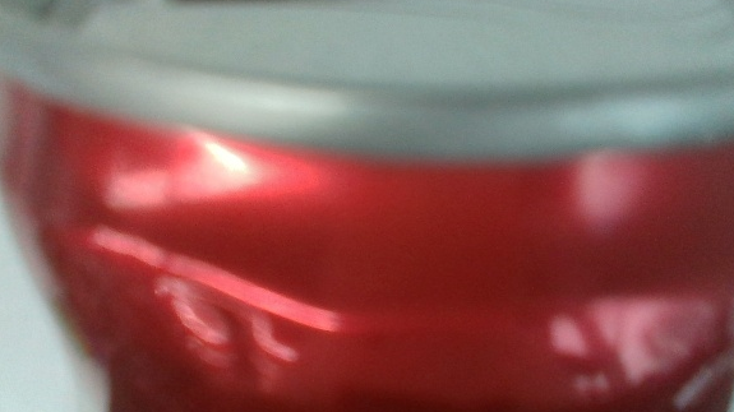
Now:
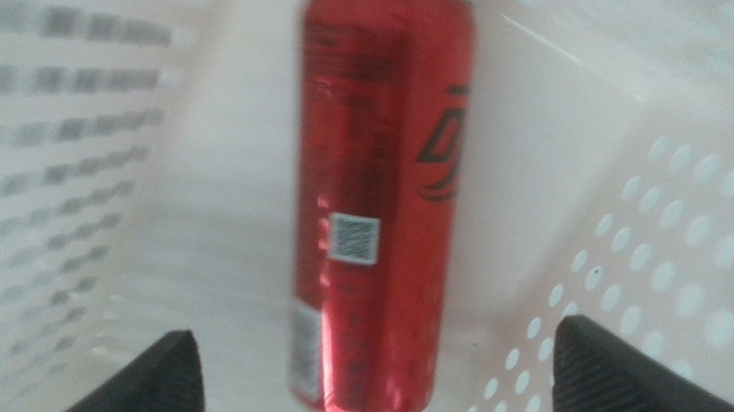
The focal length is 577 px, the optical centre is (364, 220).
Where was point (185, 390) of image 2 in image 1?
on the gripper
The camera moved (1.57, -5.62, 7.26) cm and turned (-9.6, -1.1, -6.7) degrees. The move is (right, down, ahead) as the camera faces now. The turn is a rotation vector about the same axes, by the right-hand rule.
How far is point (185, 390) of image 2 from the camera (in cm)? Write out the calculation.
In image 1: it moves with the camera, so can't triangulate
Estimated depth ~ 10.9 cm
